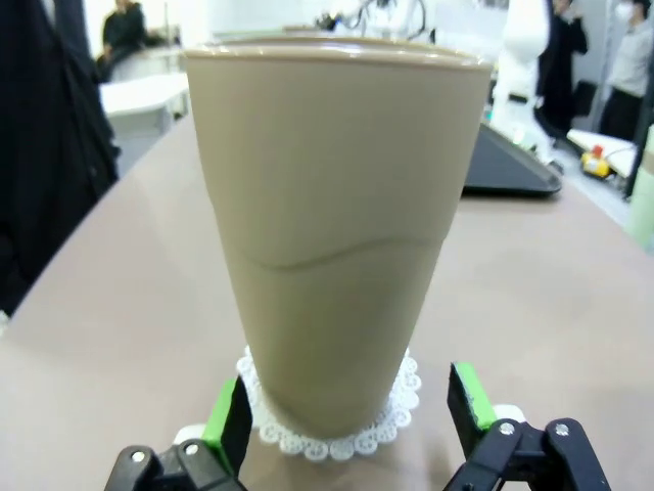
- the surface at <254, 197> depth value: 8.5 cm
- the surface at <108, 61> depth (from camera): 264.4 cm
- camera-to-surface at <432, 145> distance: 7.7 cm
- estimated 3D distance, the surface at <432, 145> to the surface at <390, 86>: 1.8 cm
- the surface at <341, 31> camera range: 201.1 cm
